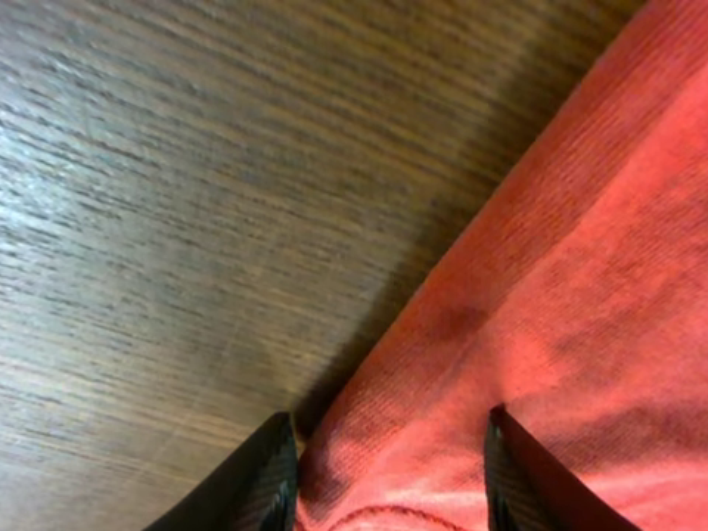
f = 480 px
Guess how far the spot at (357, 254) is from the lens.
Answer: 7.9 centimetres
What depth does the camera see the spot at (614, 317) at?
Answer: 7.8 centimetres
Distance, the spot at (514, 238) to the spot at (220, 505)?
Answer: 5.4 centimetres
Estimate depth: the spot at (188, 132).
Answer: 7.2 centimetres
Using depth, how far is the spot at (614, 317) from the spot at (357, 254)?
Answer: 4.5 centimetres
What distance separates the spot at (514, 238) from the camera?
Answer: 6.9 centimetres
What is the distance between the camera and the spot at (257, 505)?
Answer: 7.1 centimetres
